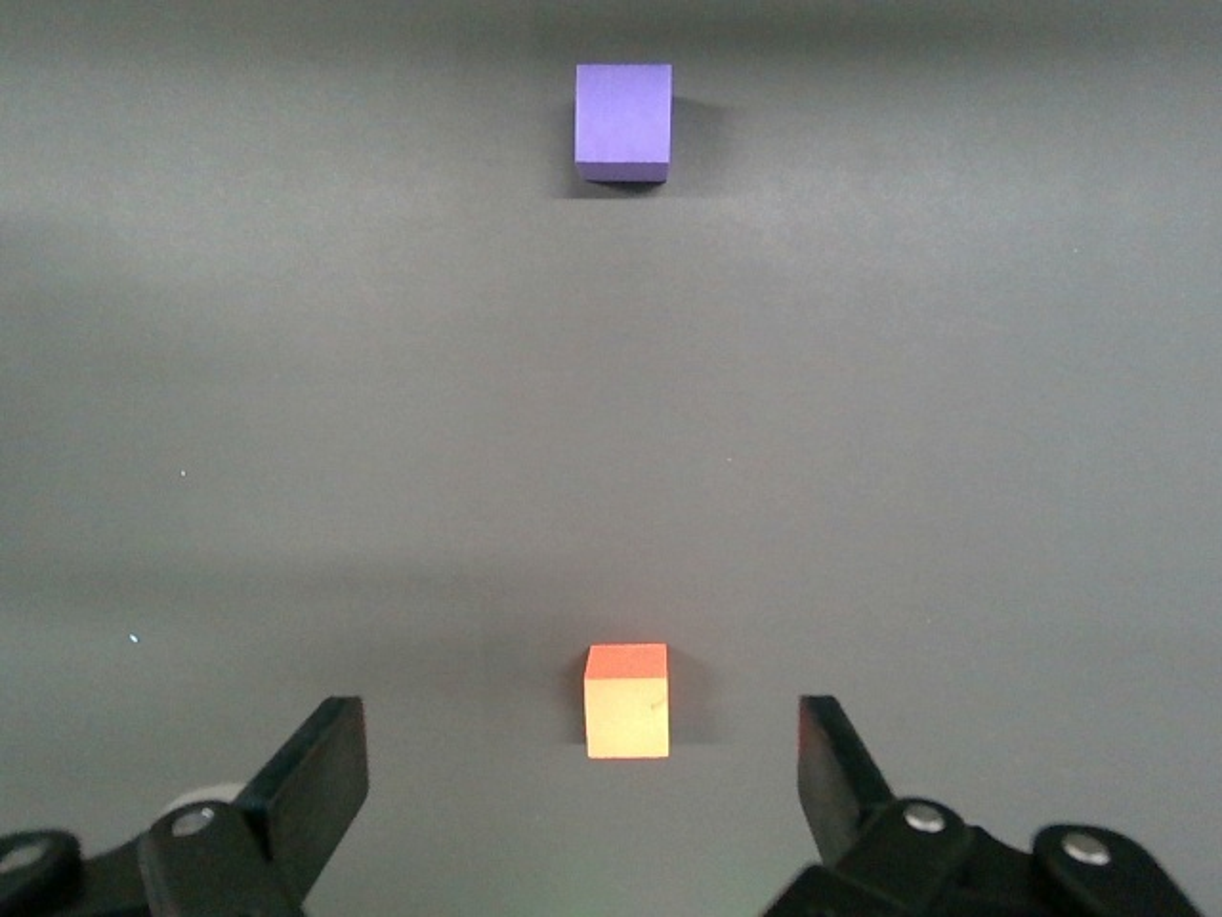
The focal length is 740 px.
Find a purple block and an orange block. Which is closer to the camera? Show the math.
Purple block: at (627, 119), depth ≈ 47.6 cm
Orange block: at (627, 703), depth ≈ 53.3 cm
Comparison: 47.6 < 53.3
Closer: purple block
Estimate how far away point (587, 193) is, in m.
0.54
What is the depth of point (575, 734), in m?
0.60
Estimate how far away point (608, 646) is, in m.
0.58
